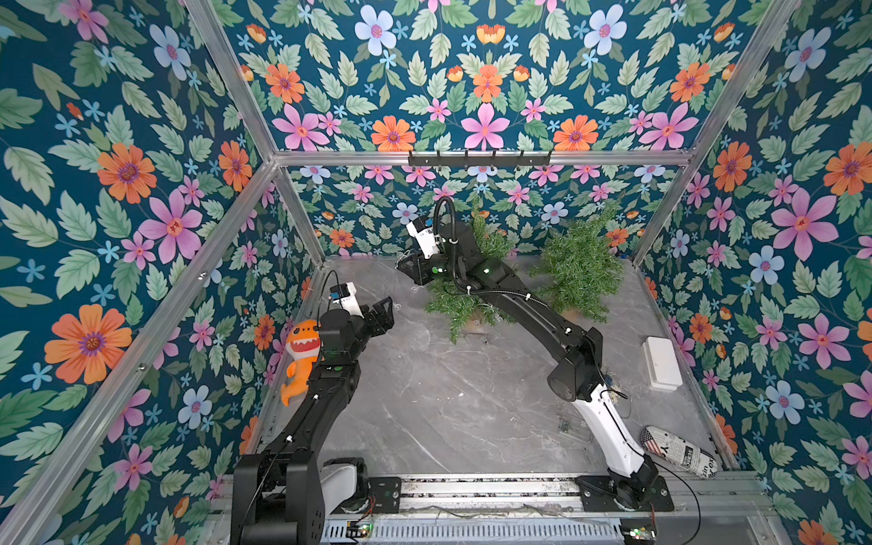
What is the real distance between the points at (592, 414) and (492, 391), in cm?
33.7
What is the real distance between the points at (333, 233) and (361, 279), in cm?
19.7
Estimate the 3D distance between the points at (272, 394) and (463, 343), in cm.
56.8
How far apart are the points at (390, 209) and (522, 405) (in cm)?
73.1
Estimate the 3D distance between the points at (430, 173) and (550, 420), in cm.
77.6
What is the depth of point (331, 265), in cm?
122.7
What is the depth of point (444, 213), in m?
1.121
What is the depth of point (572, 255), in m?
0.864
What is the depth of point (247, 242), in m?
0.879
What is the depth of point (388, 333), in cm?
103.3
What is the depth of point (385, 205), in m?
1.091
